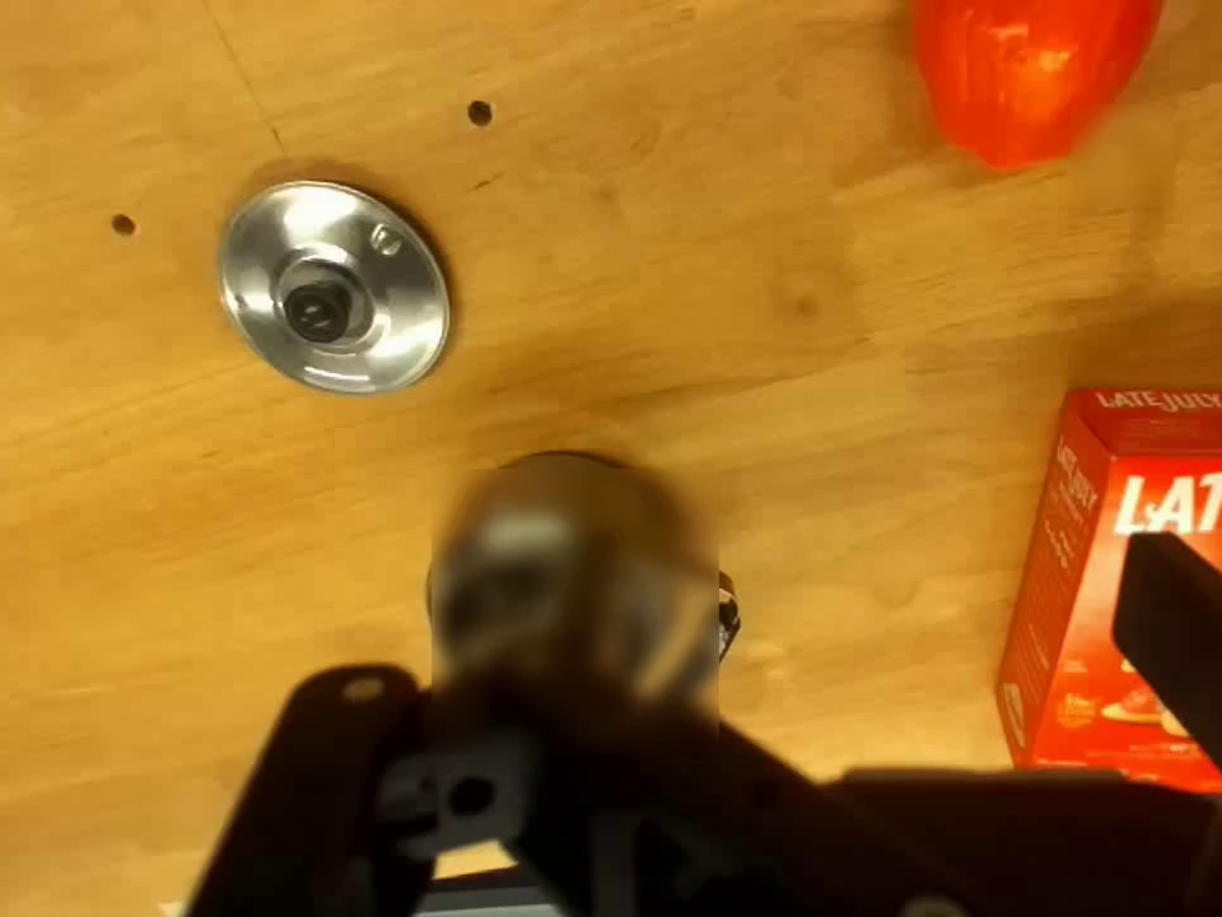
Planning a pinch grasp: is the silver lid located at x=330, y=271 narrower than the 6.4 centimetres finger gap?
no
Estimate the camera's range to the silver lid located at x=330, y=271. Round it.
Somewhere near 38 centimetres.
